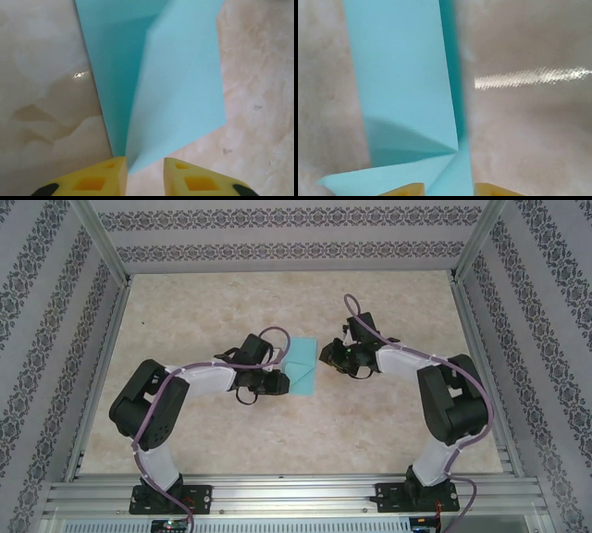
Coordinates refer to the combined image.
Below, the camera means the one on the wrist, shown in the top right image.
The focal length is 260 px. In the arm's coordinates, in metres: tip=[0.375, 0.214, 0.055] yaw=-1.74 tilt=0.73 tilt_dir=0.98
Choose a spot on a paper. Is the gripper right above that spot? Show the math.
Paper: at (402, 66)
Where the gripper would land: (509, 155)
Offset right in the image ≈ -0.073 m
Offset up in the image ≈ 0.040 m
Image right, in the arm's axes = (cos(yaw), sin(yaw)) = (cos(-1.74), sin(-1.74)) = (-0.168, -0.986)
Image up, in the arm's axes = (-sin(yaw), cos(yaw)) = (0.986, -0.168)
Move = offset right × image right + offset up × image up = -0.073 × (-0.168, -0.986) + 0.040 × (0.986, -0.168) = (0.052, 0.065) m
Target = tip + move = (0.375, 0.214) + (0.052, 0.065) = (0.427, 0.279) m
Distance to move = √(0.052² + 0.065²) = 0.083 m
Lined up (within 0.02 m)? 0.083 ≥ 0.02, so no
